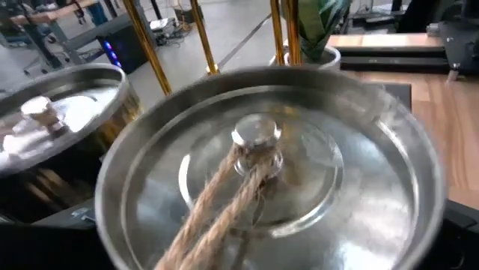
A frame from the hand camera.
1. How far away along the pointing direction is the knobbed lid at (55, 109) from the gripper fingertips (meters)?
0.008 m
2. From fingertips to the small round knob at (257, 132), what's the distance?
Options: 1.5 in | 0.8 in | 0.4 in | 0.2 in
1.5 in
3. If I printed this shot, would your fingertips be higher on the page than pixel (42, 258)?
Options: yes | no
yes
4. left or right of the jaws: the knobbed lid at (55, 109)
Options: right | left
left
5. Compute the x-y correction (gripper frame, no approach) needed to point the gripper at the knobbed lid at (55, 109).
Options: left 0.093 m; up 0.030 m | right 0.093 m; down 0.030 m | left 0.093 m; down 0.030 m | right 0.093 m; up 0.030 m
left 0.093 m; up 0.030 m
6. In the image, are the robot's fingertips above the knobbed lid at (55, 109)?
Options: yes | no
no
